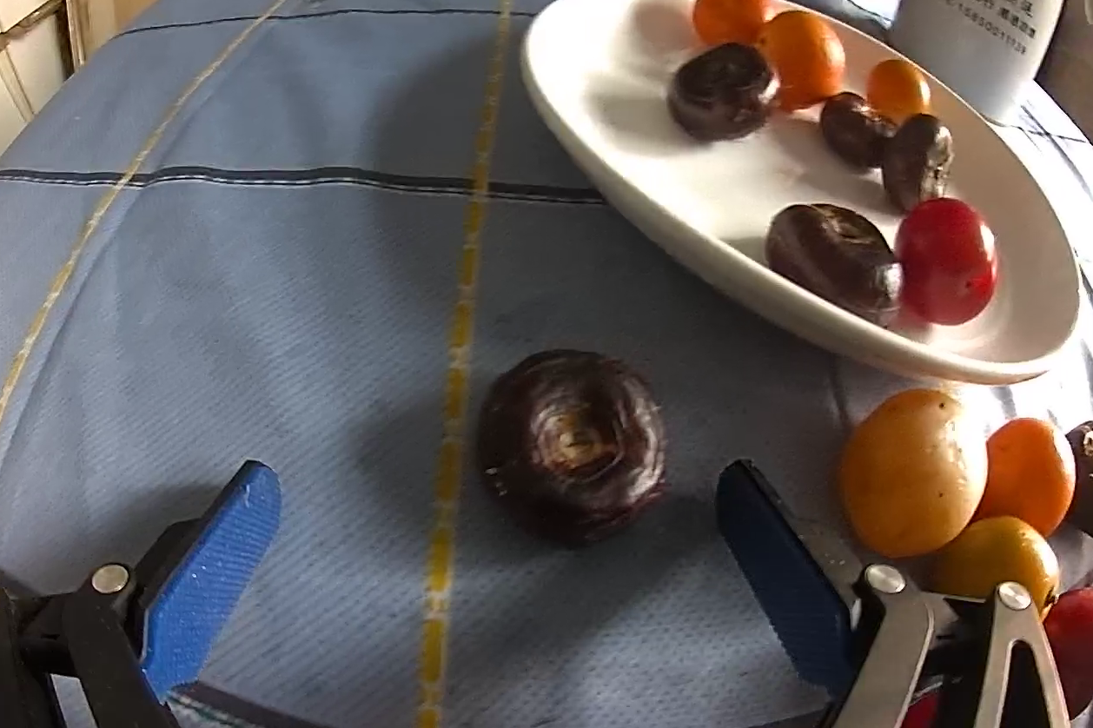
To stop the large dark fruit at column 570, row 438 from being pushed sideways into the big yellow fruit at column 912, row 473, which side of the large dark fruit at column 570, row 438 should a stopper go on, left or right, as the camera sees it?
Right.
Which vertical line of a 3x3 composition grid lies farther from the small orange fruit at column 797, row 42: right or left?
Left.
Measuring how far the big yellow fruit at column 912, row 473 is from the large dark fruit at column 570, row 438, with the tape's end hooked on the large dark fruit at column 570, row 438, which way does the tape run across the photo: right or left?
Right.
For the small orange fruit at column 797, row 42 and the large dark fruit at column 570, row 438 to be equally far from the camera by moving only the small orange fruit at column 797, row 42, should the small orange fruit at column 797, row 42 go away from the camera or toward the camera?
Toward the camera.
